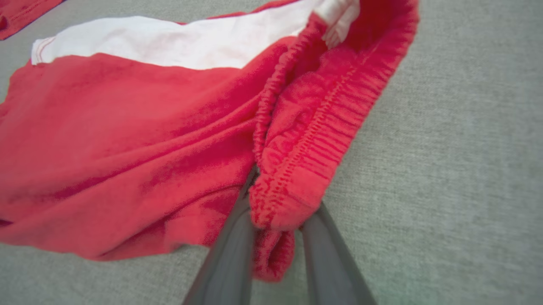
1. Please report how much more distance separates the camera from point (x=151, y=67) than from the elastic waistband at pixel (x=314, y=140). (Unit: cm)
5.4
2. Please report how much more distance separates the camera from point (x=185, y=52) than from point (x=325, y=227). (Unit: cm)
6.1
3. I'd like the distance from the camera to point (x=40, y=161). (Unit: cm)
11.3
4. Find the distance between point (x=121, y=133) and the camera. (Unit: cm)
10.7
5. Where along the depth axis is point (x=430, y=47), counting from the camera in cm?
12.0
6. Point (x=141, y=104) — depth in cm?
11.6
